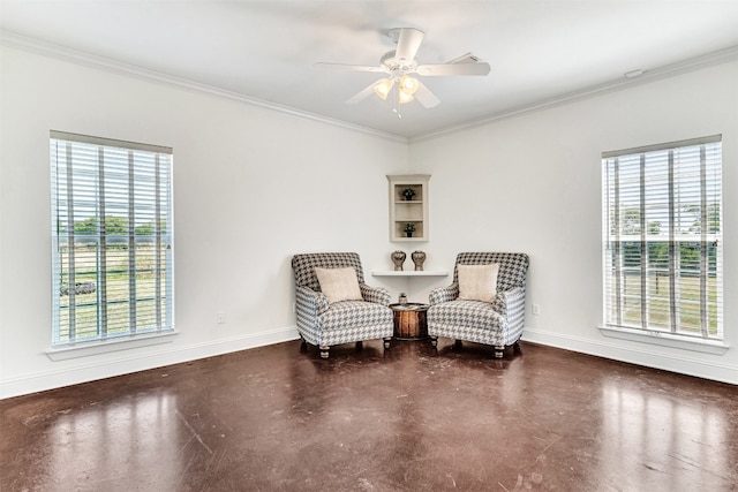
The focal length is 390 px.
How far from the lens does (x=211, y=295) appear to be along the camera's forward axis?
3693 mm

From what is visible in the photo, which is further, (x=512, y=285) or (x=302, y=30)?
(x=512, y=285)

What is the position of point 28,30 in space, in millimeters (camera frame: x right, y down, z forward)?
(-2296, -1453, 2615)

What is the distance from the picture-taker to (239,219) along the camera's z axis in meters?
3.88

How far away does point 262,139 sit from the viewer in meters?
4.05

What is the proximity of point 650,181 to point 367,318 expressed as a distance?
2.78m

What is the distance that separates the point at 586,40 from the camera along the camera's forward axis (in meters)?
2.75

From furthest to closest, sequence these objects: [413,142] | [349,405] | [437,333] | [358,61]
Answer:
[413,142] > [437,333] > [358,61] > [349,405]

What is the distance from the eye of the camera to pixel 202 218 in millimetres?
3623

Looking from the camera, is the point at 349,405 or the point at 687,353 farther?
the point at 687,353

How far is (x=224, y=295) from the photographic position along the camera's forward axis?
12.4 ft

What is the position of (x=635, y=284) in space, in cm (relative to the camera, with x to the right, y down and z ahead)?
(237, 34, 345)

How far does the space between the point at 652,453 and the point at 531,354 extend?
5.78ft

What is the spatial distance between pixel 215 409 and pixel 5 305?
1665mm

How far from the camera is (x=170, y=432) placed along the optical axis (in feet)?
7.24

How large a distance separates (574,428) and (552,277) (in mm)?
2055

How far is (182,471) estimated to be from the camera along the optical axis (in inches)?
72.2

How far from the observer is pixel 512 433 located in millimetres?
2166

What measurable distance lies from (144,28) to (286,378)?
269 cm

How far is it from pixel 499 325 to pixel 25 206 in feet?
12.6

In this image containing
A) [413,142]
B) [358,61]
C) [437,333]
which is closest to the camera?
[358,61]

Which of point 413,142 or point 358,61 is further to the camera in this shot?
point 413,142

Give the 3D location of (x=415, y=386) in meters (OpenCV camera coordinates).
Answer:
(0.35, 1.05, 2.90)
